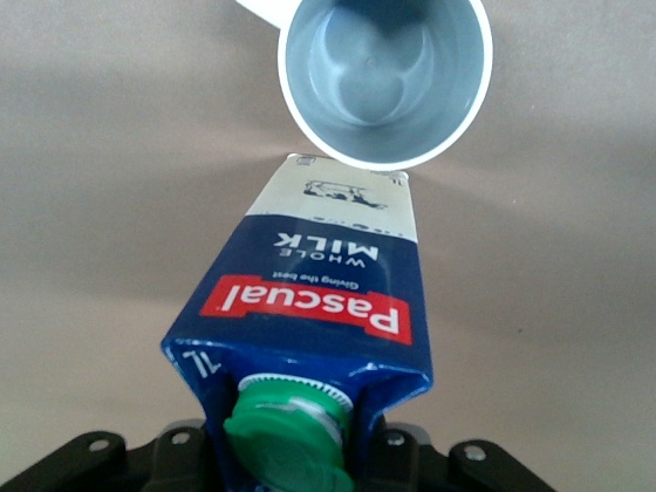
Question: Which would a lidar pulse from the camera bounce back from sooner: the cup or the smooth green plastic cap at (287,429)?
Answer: the smooth green plastic cap

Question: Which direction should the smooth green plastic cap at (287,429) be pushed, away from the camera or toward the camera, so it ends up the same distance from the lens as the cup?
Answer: away from the camera

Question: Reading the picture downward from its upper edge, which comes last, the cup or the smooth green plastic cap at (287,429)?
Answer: the smooth green plastic cap

